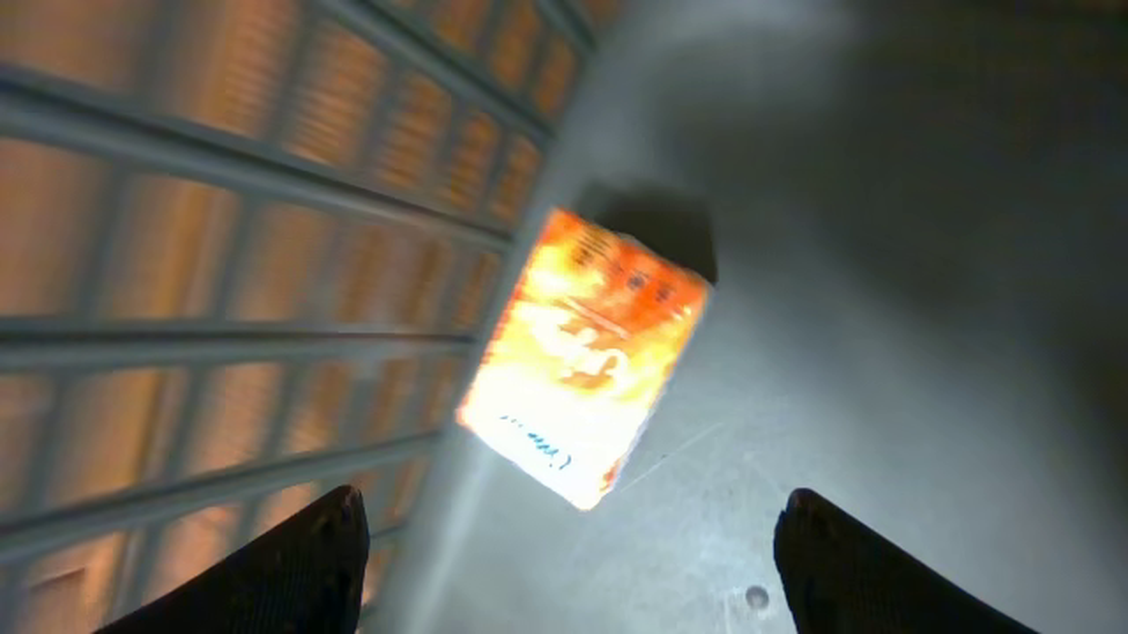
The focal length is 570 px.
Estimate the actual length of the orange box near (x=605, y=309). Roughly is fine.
Around 0.07 m long.
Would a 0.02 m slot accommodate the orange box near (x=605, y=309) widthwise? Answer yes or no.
No
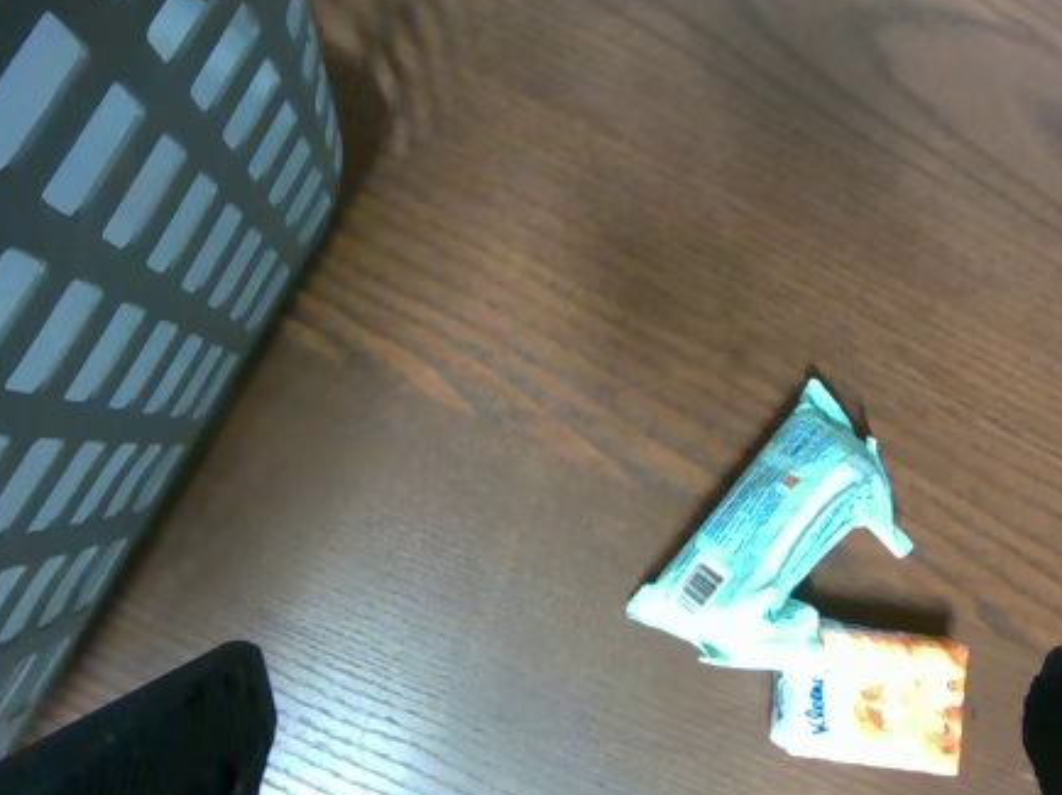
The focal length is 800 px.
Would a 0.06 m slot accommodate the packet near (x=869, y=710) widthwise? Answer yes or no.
No
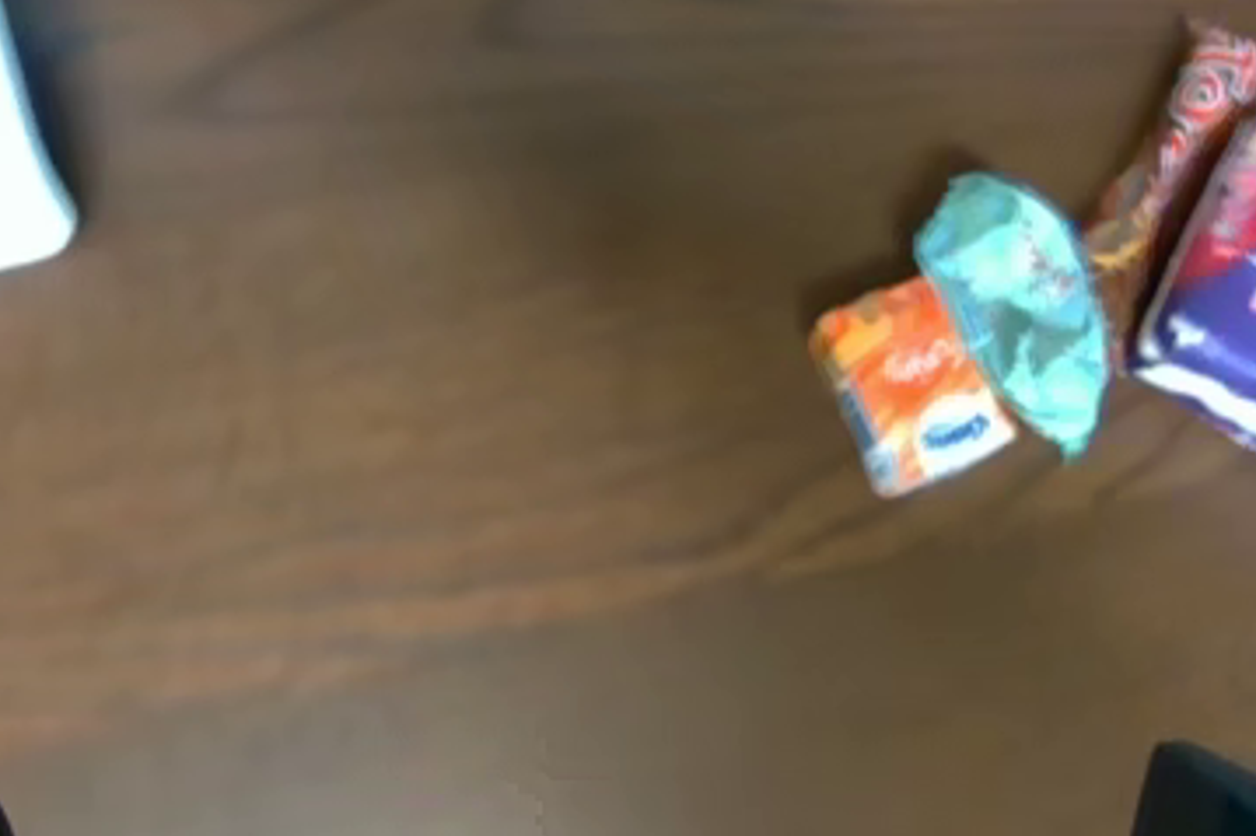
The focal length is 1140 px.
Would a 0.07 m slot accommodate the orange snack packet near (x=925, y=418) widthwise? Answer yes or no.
Yes
